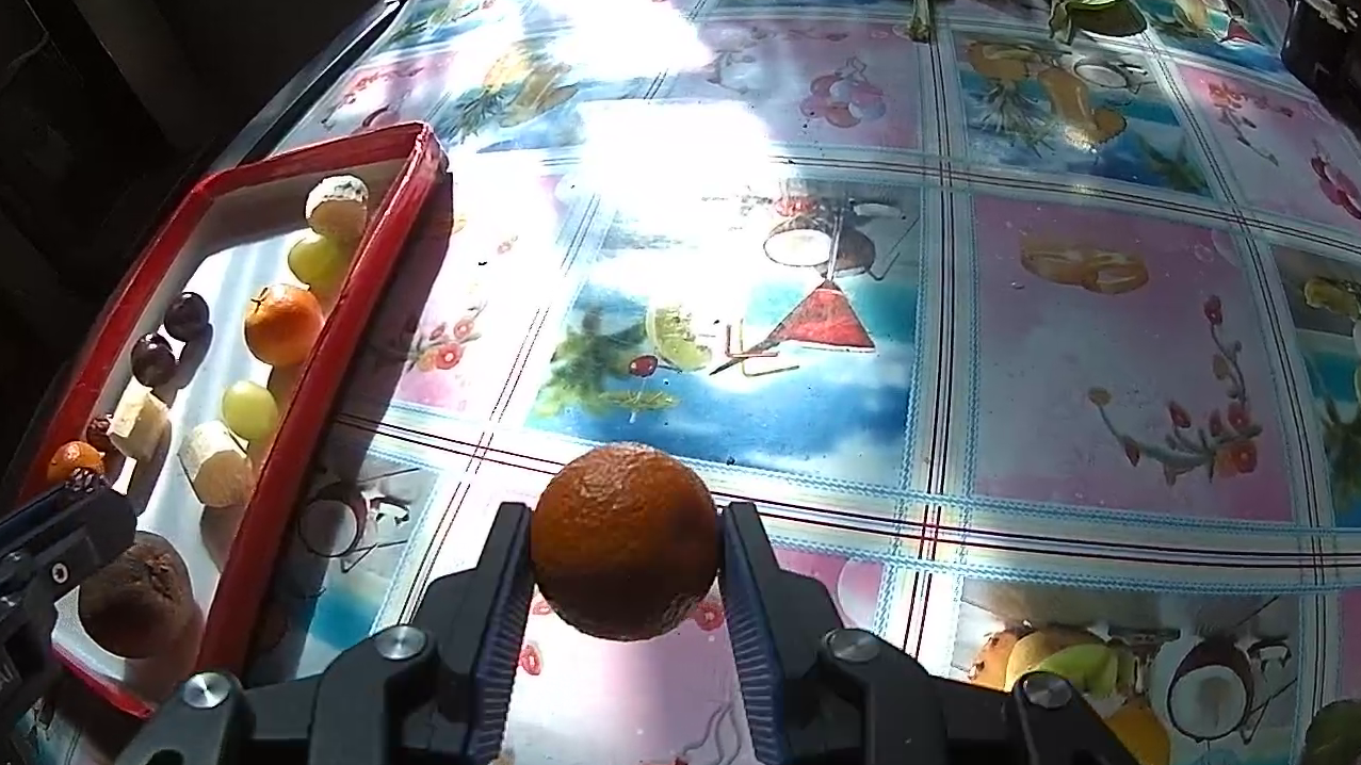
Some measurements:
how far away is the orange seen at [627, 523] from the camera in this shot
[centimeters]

10.2 cm.

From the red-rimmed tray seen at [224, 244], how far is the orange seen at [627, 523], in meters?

0.368 m.

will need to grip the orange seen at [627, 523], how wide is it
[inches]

1.2 in.

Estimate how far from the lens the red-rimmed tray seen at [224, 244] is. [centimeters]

35.3 cm.

